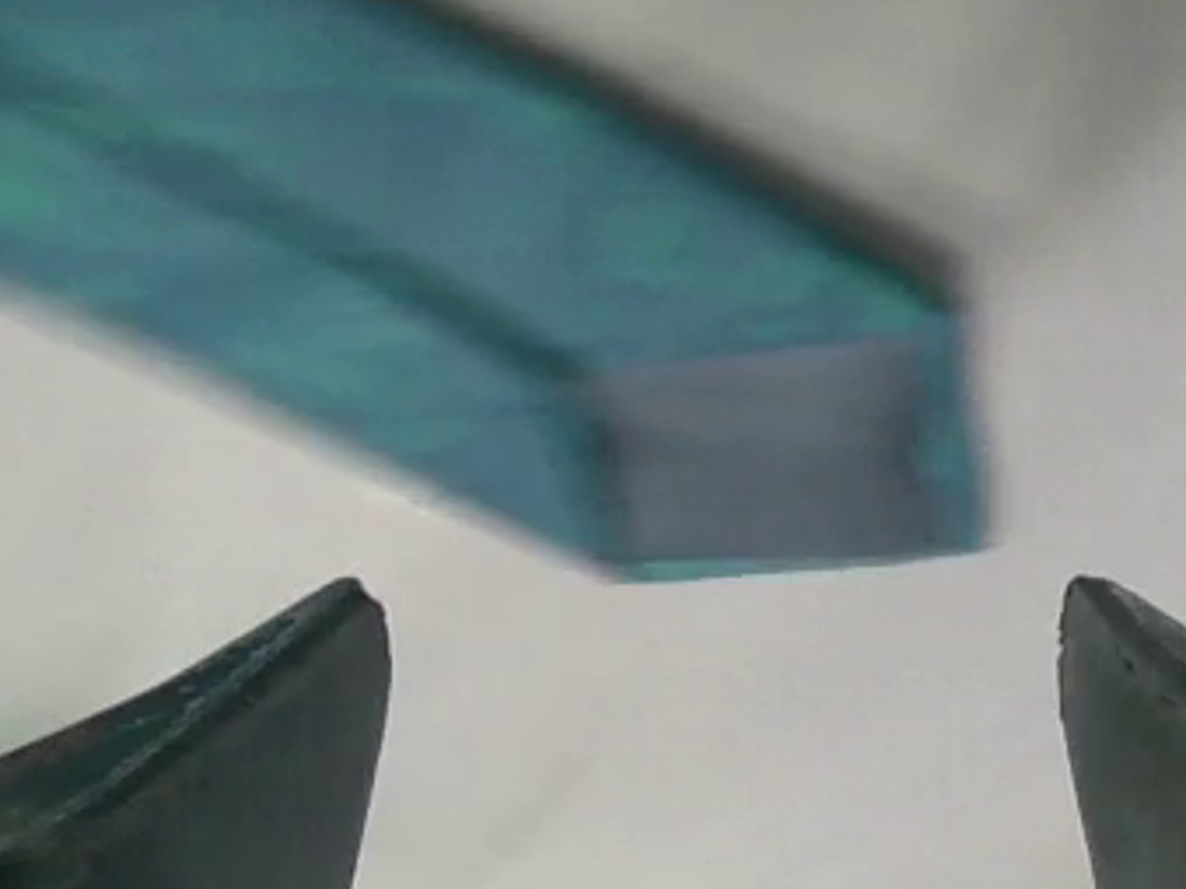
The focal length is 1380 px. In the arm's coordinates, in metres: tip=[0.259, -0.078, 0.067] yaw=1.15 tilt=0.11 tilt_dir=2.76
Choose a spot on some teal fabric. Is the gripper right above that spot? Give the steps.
Teal fabric: at (36, 64)
Going straight down, the gripper lands at: (727, 322)
Offset right in the picture ≈ -0.083 m
Offset up in the picture ≈ 0.035 m
Picture right, in the arm's axes = (cos(yaw), sin(yaw)) = (cos(1.15), sin(1.15)) = (0.408, 0.913)
Picture up, in the arm's axes = (-sin(yaw), cos(yaw)) = (-0.913, 0.408)
Move = offset right · picture right + offset up · picture up = -0.083 · (0.408, 0.913) + 0.035 · (-0.913, 0.408) = (-0.066, -0.061) m
Target = tip + move = (0.259, -0.078) + (-0.066, -0.061) = (0.193, -0.139) m
Distance to move = √((-0.066)² + (-0.061)²) = 0.090 m
Lined up (within 0.02 m)? 0.090 ≥ 0.02, so no
